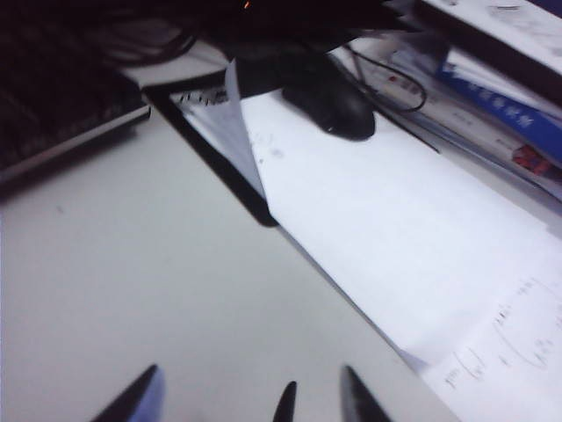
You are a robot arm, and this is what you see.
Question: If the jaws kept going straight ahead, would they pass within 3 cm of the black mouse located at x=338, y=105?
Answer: No.

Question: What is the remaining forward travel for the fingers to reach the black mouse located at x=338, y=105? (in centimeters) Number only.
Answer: 33.8

